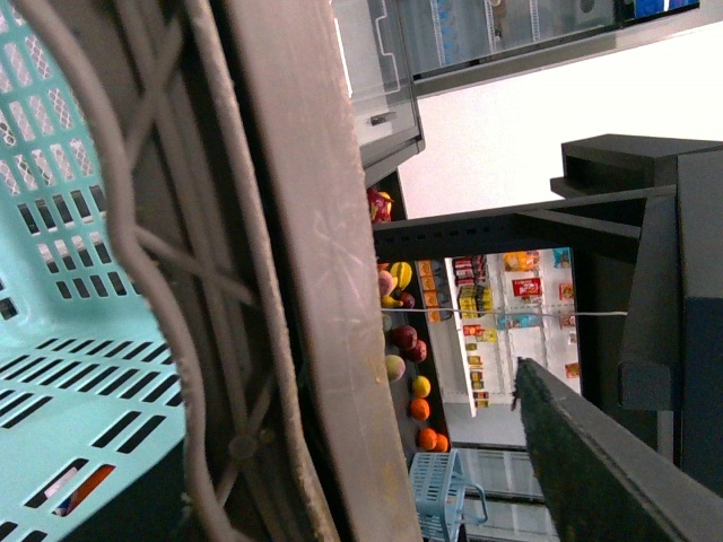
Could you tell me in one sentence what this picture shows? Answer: A tilted close-up from a robot's wrist shows a pale teal plastic basket beside a large grey-brown bar, with fruit, shelves of colourful packaged goods and another blue-green basket in the background.
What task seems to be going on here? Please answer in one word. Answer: Shopping
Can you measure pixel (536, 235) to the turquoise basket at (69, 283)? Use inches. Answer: 20.8 in.
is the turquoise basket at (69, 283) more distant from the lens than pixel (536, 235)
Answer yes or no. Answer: No.
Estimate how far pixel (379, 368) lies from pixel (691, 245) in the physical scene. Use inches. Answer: 11.8 in.
